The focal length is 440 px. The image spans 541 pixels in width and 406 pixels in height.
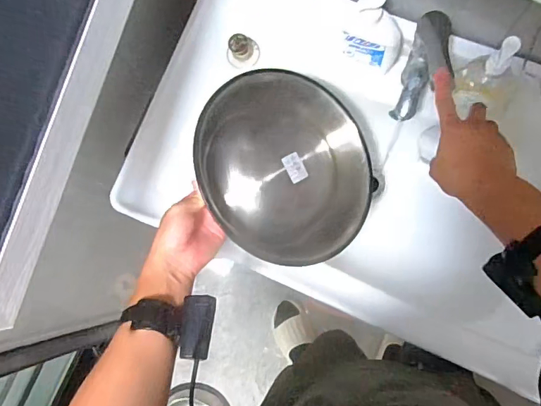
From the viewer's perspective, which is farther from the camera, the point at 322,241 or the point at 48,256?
the point at 48,256

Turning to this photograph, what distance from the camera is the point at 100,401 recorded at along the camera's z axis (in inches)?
16.40

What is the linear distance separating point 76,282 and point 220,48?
1.819ft

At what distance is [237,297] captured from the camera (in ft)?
4.77

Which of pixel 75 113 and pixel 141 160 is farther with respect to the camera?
pixel 141 160

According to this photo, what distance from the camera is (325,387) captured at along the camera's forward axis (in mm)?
473

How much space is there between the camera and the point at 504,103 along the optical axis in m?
0.72

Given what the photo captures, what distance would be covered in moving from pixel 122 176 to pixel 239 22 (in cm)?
33.7

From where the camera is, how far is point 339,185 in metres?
0.68

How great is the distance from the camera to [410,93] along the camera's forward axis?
627 millimetres

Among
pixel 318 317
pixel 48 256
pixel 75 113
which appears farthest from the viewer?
pixel 318 317

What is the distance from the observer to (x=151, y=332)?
477mm

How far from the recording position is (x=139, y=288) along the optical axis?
521 mm

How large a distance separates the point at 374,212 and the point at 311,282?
8.55 inches

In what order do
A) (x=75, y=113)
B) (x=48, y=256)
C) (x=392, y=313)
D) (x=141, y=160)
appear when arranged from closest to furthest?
(x=75, y=113), (x=392, y=313), (x=141, y=160), (x=48, y=256)

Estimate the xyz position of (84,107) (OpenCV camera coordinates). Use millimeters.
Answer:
(-175, -90, 425)

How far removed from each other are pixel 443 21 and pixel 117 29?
39.0cm

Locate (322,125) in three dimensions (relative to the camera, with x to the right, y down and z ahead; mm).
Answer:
(81, -118, 674)

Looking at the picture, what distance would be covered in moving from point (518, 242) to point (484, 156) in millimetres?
114

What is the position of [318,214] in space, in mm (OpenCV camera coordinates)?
(71, 18, 650)

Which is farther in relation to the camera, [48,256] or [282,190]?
[48,256]

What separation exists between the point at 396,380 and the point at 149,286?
30.4 centimetres

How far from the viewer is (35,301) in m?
0.86
